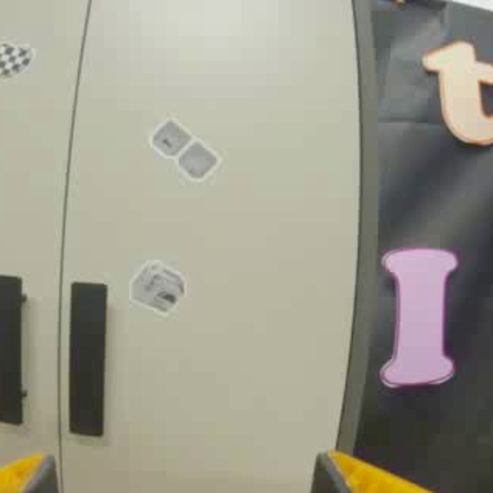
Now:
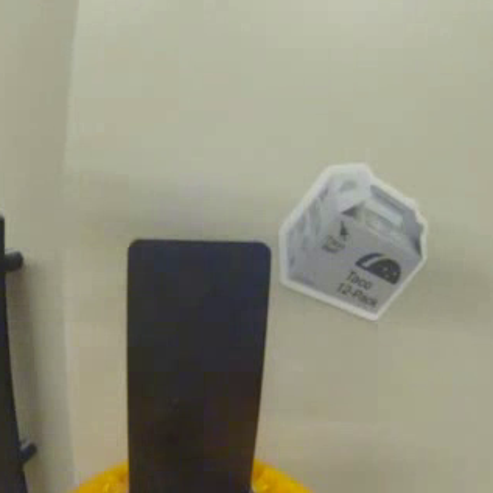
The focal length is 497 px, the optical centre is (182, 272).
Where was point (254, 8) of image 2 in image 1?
[128, 192]
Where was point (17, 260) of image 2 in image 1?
[26, 299]
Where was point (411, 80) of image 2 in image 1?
[197, 221]
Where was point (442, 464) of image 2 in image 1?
[231, 406]
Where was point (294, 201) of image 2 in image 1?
[134, 271]
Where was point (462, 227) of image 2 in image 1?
[221, 287]
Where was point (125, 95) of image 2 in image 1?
[74, 231]
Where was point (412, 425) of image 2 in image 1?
[208, 381]
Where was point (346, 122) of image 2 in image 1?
[165, 242]
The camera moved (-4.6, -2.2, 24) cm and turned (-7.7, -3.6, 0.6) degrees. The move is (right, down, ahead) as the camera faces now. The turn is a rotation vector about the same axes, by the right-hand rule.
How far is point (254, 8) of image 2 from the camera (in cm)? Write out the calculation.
In image 1: (128, 192)
Lens distortion: too large to triangulate
Depth by eye ≈ 15.2 cm
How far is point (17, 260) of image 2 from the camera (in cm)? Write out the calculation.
In image 1: (26, 299)
Lens distortion: too large to triangulate
Depth by eye ≈ 18.9 cm
